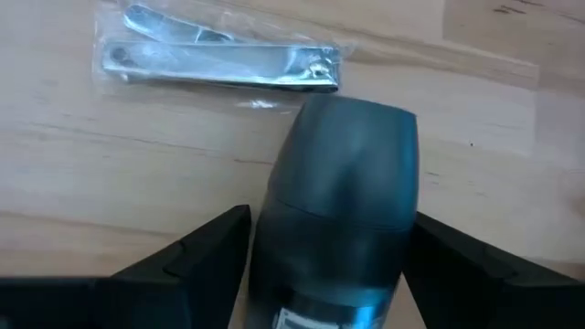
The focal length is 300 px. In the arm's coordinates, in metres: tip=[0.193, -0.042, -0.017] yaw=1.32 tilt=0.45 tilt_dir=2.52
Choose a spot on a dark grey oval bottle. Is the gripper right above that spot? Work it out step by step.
Dark grey oval bottle: at (335, 222)
Going straight down, the gripper lands at: (322, 216)
Gap right in the picture ≈ -0.006 m (measured in the arm's xy plane; from this camera angle, the point appears right of the landing spot)
Gap up in the picture ≈ 0.003 m
Picture right, in the arm's axes = (cos(yaw), sin(yaw)) = (cos(1.32), sin(1.32)) = (0.248, 0.969)
Picture up, in the arm's axes = (-sin(yaw), cos(yaw)) = (-0.969, 0.248)
Move = gap right × picture right + gap up × picture up = -0.006 × (0.248, 0.969) + 0.003 × (-0.969, 0.248) = (-0.004, -0.005) m
New position = tip + move = (0.193, -0.042) + (-0.004, -0.005) = (0.189, -0.047) m
Distance to move = √((-0.004)² + (-0.005)²) = 0.006 m
Lined up (within 0.02 m)? 0.006 < 0.02, so yes
